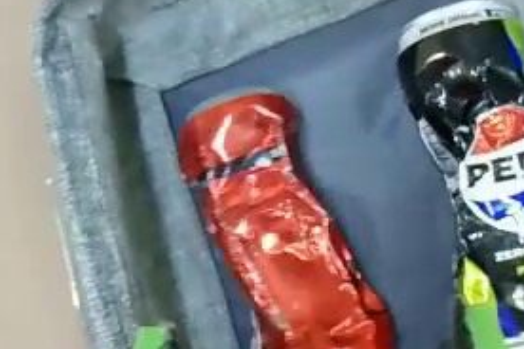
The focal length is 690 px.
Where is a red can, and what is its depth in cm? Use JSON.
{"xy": [289, 270], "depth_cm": 26.3}
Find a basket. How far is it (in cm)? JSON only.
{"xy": [76, 270], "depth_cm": 25.2}
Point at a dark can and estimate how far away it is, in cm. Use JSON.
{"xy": [505, 205], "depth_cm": 23.4}
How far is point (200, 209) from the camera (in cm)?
31.0
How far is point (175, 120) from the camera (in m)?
0.322
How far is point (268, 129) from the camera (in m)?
0.287
